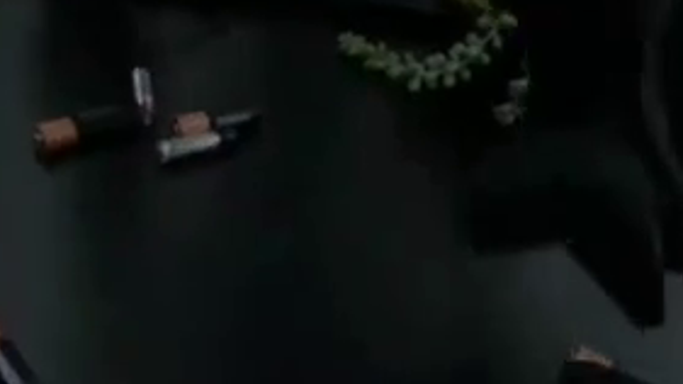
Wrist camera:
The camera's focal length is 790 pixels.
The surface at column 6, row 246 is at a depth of 0.341 m.
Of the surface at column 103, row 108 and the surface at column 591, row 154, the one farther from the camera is the surface at column 103, row 108.
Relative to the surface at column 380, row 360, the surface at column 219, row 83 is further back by 0.136 m.
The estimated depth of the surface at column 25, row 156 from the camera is 0.388 m.
